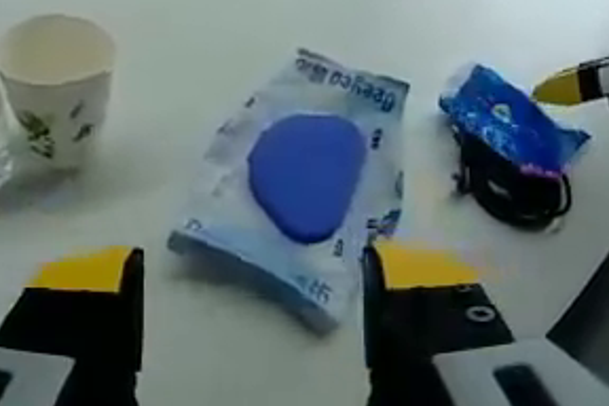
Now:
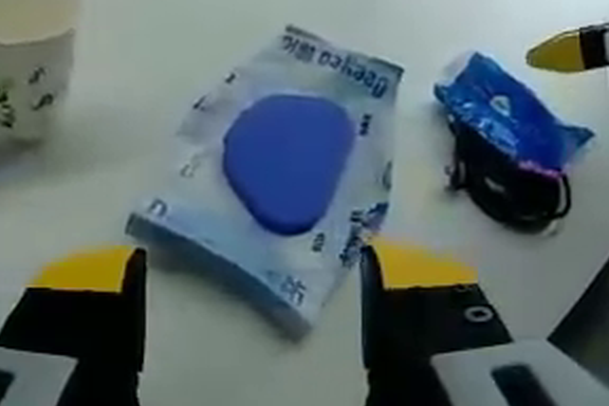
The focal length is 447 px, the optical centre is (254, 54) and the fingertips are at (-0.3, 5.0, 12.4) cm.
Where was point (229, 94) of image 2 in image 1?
[249, 117]
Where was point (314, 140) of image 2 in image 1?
[329, 155]
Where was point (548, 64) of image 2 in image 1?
[551, 99]
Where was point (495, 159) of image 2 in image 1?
[498, 164]
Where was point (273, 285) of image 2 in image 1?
[302, 288]
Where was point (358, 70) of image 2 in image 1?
[366, 88]
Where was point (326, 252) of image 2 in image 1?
[346, 257]
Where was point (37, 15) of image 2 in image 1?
[74, 56]
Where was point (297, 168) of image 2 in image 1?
[315, 182]
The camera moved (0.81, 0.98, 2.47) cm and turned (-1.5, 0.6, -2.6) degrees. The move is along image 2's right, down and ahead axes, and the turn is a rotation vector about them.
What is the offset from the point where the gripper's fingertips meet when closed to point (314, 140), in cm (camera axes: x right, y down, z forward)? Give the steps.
Match in image 1: (329, 155)
Lens distortion: small
Without the rotation = (329, 155) rotated by (1.5, -0.6, 2.6) degrees = (319, 146)
Parallax in y = 146 − 140 = 6 px, too small to triangulate
Estimated depth ≈ 27.8 cm
Right of the camera ≈ 3.8 cm
Down from the camera ≈ 5.5 cm
From the fingertips = (right, down, depth) − fingertips = (3.8, 5.5, 27.8) − (-0.3, 5.0, 12.4) = (4.1, 0.5, 15.4) cm
Between the fingers? no
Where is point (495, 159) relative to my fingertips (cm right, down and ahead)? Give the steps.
Match in image 1: (498, 164)
Lens distortion: too large to triangulate
Estimated depth ≈ 28.8 cm
Right of the camera ≈ 17.8 cm
Down from the camera ≈ 7.7 cm
From the fingertips = (right, down, depth) − fingertips = (17.8, 7.7, 28.8) − (-0.3, 5.0, 12.4) = (18.1, 2.7, 16.4) cm
Between the fingers? no
